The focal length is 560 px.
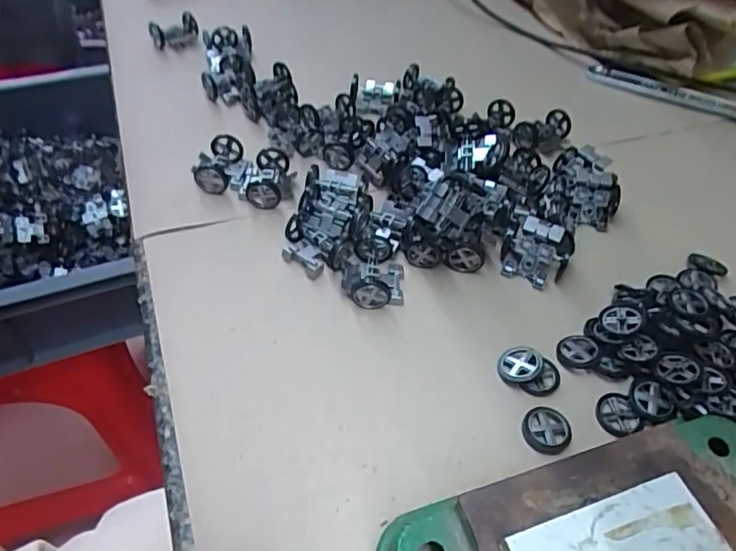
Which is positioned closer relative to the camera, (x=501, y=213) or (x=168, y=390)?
(x=168, y=390)

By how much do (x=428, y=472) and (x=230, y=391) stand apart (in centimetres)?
12.7

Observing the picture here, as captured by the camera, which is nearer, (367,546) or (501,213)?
(367,546)

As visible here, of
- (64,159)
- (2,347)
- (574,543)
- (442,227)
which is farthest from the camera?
(64,159)

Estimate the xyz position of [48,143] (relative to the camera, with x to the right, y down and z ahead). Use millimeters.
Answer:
(-452, -187, 787)

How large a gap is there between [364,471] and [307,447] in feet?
0.12

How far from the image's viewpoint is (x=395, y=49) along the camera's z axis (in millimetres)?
1018

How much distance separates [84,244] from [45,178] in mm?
96

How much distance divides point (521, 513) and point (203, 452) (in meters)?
0.17

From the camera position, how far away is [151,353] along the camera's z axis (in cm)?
35.7

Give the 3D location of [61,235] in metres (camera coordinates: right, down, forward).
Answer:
(-0.366, -0.048, 0.663)

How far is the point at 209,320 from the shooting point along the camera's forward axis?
379 millimetres

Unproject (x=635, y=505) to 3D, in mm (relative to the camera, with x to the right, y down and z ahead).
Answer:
(122, 105, 259)

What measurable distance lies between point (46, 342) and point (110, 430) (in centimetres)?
21.0

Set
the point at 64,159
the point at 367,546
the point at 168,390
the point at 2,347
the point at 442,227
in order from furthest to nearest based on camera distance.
the point at 64,159, the point at 2,347, the point at 442,227, the point at 168,390, the point at 367,546

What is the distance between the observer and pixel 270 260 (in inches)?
16.20

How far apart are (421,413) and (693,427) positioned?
0.15 m

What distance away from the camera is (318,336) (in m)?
0.37

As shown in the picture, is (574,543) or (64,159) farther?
(64,159)

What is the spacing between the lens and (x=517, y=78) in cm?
67.1

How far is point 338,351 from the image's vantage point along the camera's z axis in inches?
14.41

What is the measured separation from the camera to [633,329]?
0.36m

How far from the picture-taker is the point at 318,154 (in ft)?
1.64
